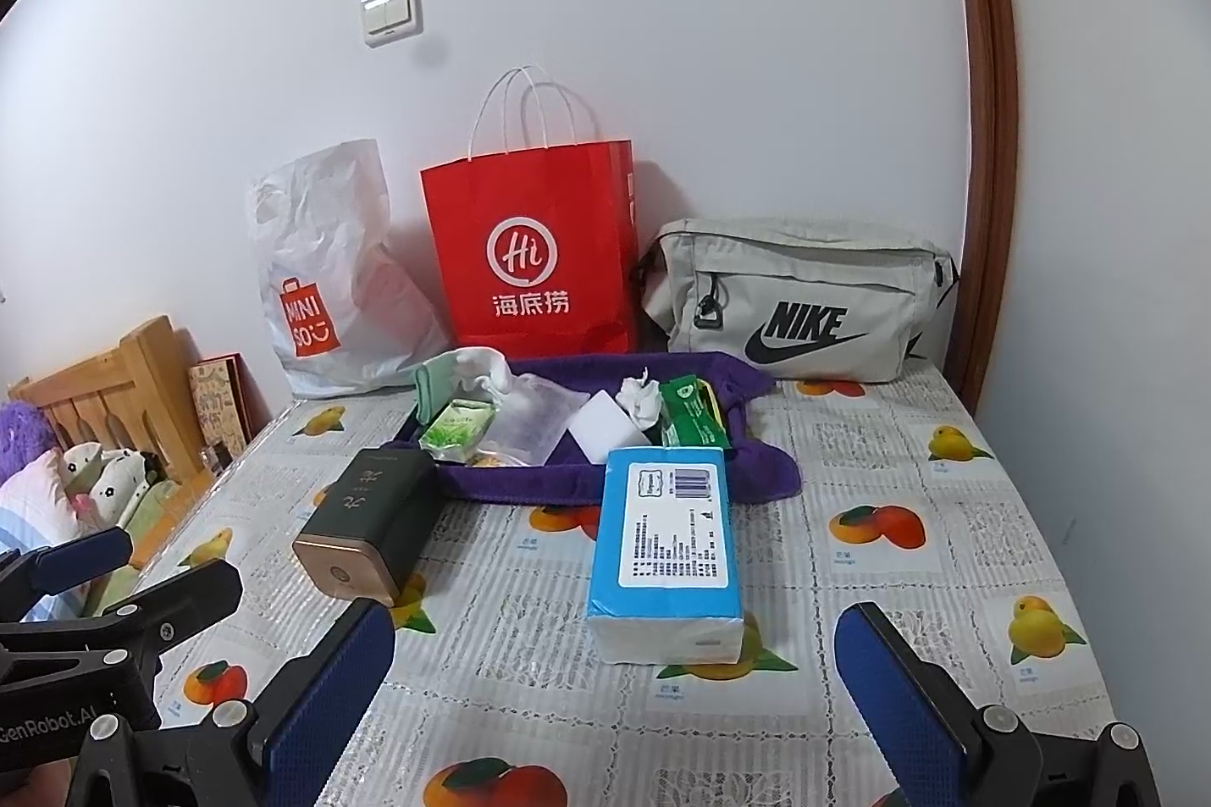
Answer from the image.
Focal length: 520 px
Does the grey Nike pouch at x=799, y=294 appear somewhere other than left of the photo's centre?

yes

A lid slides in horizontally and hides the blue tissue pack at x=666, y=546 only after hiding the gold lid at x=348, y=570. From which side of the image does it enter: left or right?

left

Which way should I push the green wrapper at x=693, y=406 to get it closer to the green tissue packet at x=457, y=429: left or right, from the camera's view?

left

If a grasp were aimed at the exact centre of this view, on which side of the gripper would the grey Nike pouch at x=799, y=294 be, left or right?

right

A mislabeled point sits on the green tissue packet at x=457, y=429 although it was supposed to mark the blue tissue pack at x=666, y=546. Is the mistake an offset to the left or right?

left

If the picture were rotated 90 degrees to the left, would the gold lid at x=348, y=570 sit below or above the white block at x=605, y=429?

below

